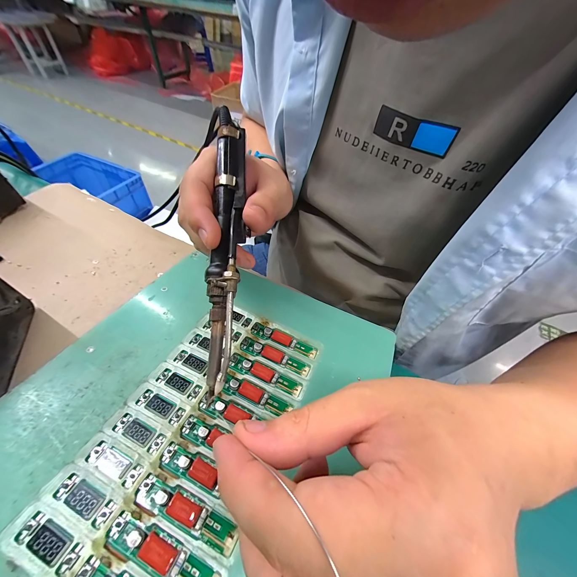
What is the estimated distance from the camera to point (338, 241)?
0.848 ft

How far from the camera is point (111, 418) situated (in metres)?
0.152

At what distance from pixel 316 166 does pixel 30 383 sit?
10.86 inches

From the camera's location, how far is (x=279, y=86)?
0.770ft

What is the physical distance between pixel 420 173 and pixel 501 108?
5.2cm

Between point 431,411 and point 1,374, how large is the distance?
29.8cm

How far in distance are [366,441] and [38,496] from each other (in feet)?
0.530

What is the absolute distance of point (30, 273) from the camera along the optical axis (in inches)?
10.43

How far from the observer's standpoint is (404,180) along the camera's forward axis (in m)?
0.192

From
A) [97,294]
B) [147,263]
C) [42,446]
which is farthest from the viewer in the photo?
[147,263]

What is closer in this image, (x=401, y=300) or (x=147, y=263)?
(x=401, y=300)

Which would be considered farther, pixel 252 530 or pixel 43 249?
pixel 43 249

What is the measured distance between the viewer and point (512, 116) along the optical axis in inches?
5.40

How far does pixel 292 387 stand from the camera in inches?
7.25

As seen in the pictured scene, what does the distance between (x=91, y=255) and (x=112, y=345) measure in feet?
0.505

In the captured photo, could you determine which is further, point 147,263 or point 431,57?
point 147,263

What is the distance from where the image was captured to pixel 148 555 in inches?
4.54

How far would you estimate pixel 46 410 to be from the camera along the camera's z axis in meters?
0.150

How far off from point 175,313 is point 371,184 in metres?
0.197

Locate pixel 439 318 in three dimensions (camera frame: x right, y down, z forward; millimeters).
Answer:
(117, 23, 196)

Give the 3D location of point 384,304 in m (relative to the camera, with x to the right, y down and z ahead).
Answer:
(0.096, 0.016, 0.253)

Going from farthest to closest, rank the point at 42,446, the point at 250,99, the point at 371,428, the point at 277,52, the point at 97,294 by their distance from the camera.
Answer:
the point at 250,99, the point at 97,294, the point at 277,52, the point at 42,446, the point at 371,428

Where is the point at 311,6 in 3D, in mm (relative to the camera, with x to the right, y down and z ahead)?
(16, -198, 178)
